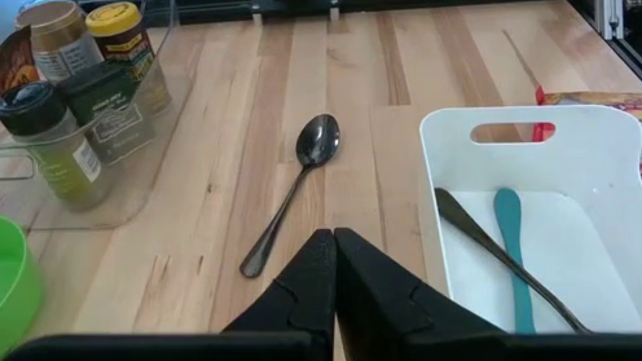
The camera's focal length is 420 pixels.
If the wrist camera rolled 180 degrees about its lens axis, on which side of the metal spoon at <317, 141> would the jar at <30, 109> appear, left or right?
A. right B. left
A
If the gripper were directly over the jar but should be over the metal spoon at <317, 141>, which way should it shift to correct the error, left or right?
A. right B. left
A
